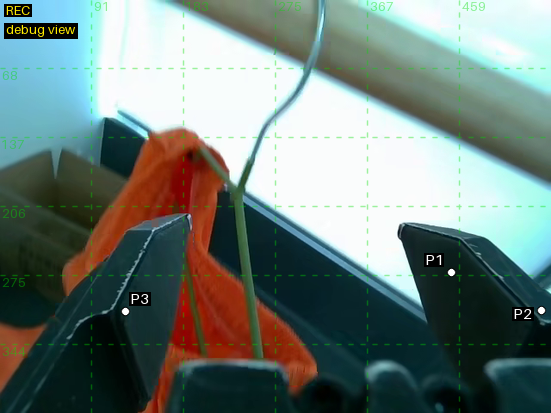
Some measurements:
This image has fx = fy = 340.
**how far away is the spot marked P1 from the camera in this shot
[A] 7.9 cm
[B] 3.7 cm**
[A]

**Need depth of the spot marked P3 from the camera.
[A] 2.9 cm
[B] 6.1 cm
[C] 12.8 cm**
[B]

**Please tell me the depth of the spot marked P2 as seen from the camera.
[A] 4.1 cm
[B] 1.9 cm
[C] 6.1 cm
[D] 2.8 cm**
[C]

